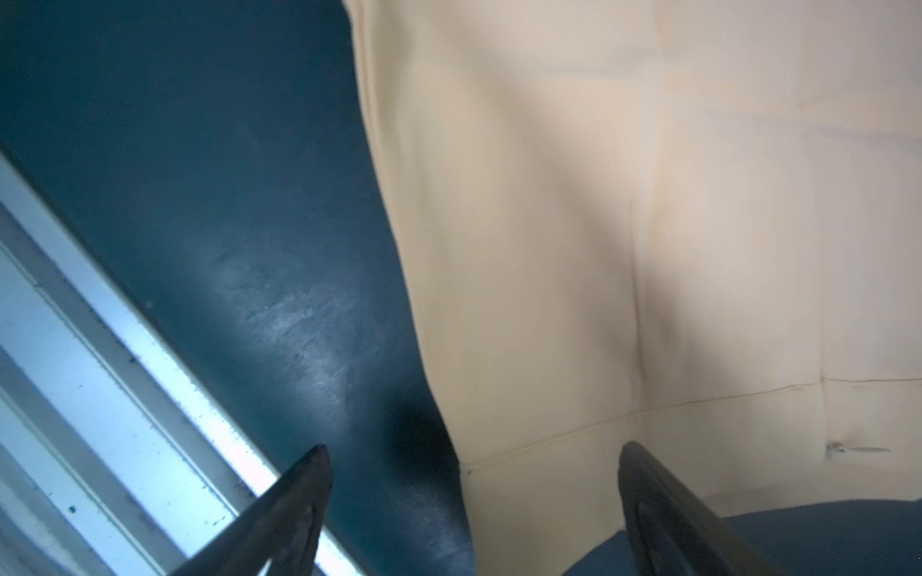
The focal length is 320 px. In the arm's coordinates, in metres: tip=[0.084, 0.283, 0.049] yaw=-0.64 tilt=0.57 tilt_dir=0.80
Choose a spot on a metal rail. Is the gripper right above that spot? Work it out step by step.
Metal rail: pixel (100, 350)
Going straight down, the gripper lands at: (461, 419)
Offset right in the picture ≈ -0.135 m
Offset up in the picture ≈ 0.029 m
Picture right, in the arm's axes = (cos(yaw), sin(yaw)) = (cos(-0.64), sin(-0.64)) = (0.802, -0.597)
Picture up, in the arm's axes = (-sin(yaw), cos(yaw)) = (0.597, 0.802)
Move = offset right * picture right + offset up * picture up = -0.135 * (0.802, -0.597) + 0.029 * (0.597, 0.802) = (-0.091, 0.104) m
Goal = tip + move = (0.084, 0.283) + (-0.091, 0.104) = (-0.007, 0.387) m
Distance to move = sqrt((-0.091)^2 + 0.104^2) = 0.138 m
Lined up (within 0.02 m)? 0.138 >= 0.02, so no
